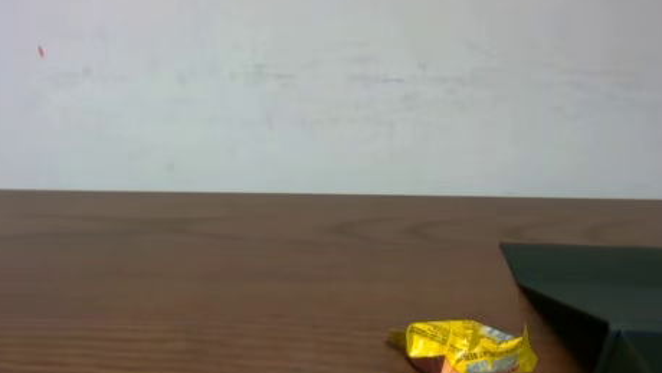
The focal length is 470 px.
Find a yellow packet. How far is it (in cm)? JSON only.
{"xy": [459, 350], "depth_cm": 33.0}
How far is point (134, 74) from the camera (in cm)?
57.8
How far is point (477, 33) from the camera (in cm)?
54.5
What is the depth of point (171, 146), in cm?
61.8
